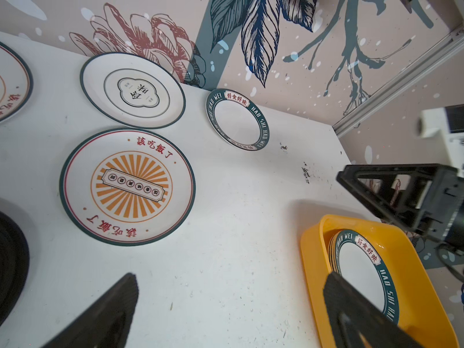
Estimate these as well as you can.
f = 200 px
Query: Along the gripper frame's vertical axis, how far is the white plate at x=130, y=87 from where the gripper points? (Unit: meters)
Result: 0.051m up.
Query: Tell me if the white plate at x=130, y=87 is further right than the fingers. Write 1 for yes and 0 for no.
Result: 0
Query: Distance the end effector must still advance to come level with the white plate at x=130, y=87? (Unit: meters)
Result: Approx. 0.347m.
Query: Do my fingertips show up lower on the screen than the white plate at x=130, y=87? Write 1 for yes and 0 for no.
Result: 1.
